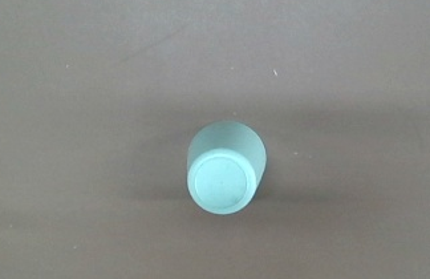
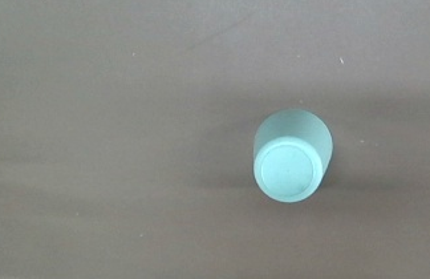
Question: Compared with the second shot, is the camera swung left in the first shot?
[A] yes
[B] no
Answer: [B] no

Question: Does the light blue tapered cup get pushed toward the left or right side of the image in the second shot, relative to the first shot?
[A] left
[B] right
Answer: [B] right

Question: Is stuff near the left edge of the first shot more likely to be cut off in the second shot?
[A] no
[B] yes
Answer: [A] no

